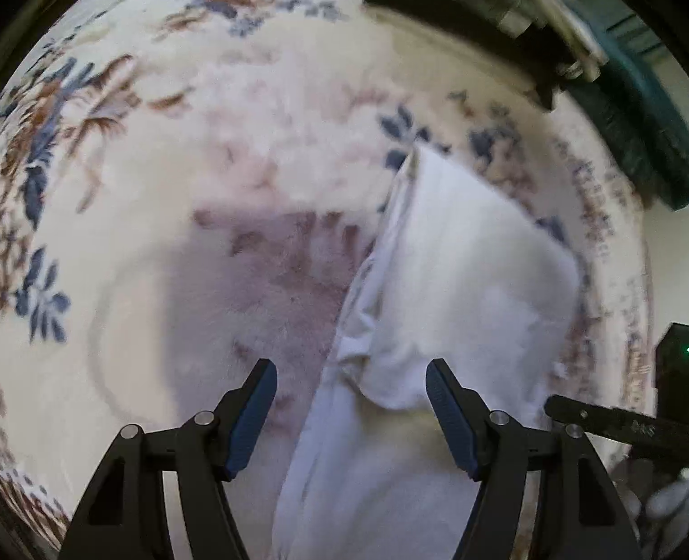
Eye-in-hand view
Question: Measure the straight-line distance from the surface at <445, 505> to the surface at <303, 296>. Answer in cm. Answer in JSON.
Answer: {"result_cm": 17.5}

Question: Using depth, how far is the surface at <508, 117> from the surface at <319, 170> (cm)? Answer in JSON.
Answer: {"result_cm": 26.9}

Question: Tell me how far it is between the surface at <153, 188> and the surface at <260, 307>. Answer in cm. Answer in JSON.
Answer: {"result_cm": 9.5}

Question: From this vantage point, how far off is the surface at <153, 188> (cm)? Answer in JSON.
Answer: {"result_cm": 12.5}

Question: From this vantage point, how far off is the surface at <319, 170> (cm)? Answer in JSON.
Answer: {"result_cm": 15.5}

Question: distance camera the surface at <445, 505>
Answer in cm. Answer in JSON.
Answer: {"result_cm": 13.6}

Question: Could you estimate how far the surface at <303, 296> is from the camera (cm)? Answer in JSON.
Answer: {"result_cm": 14.3}

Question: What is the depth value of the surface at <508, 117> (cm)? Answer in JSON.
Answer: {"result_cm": 24.9}

